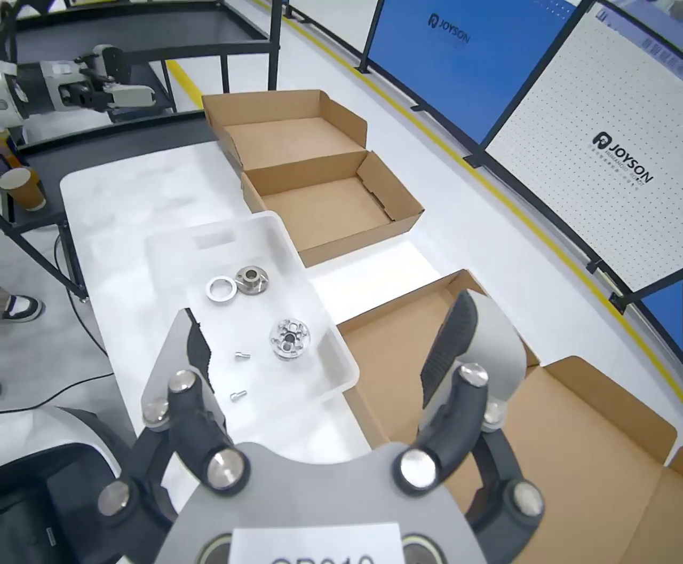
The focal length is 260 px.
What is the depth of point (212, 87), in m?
1.794
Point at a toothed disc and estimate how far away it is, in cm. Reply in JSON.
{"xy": [288, 337], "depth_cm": 38.8}
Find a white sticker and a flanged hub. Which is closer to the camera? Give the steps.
White sticker: pixel (320, 542), depth ~ 4.6 cm
Flanged hub: pixel (250, 279), depth ~ 42.8 cm
Comparison: 4.6 < 42.8
Closer to the camera: white sticker
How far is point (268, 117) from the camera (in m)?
0.646
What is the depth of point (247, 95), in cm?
59.9
